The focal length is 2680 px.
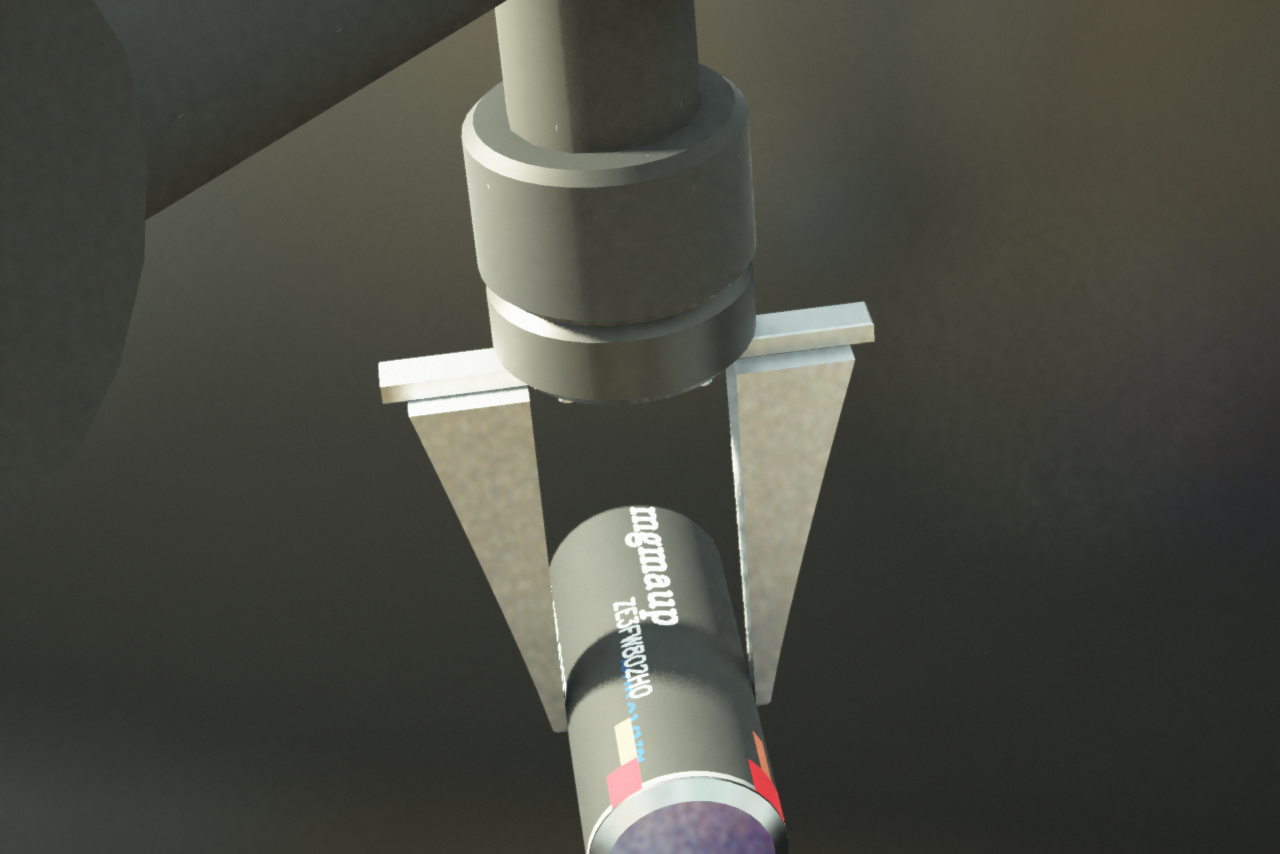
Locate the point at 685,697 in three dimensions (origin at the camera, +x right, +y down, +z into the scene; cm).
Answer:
(1.2, 7.2, 71.7)

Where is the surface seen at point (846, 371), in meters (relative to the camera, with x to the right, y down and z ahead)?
(0.053, -0.014, 0.688)

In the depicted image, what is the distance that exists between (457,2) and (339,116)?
462 mm

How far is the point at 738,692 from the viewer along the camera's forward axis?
73.2cm

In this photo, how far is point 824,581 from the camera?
0.970 meters

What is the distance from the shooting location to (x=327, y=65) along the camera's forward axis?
41.7 cm

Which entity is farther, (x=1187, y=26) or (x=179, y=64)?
(x=1187, y=26)

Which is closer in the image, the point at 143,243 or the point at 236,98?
the point at 143,243

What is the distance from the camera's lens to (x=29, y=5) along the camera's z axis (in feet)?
0.970

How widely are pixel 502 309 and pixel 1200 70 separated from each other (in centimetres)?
29.9

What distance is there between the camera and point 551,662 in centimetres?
73.3

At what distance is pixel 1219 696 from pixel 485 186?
425 mm

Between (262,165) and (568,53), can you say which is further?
(262,165)

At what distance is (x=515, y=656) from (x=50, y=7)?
0.727 meters

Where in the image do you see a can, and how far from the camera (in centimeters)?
[659,692], 71.9 centimeters

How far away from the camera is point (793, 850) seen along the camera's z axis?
40.36 inches

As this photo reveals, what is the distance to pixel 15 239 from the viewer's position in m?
0.300

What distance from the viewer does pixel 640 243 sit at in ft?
2.084
